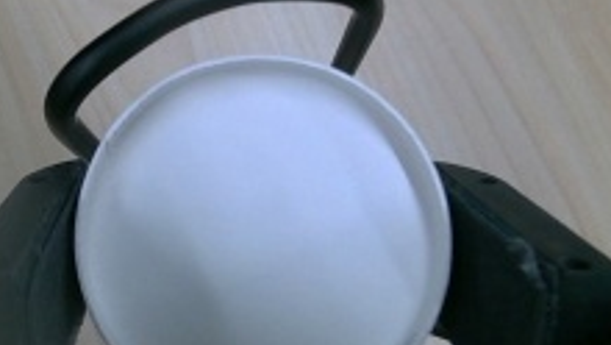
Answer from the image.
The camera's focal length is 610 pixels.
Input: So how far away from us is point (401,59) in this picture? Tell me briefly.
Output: Around 0.243m.
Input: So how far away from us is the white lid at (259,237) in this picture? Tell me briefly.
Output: Around 0.081m.
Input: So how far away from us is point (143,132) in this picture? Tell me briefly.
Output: Around 0.081m.
